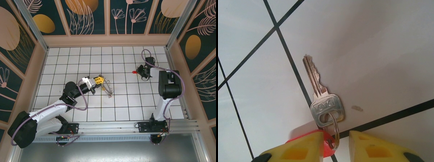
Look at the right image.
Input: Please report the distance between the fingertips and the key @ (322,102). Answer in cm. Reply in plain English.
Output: I'd put it at 2.6 centimeters.
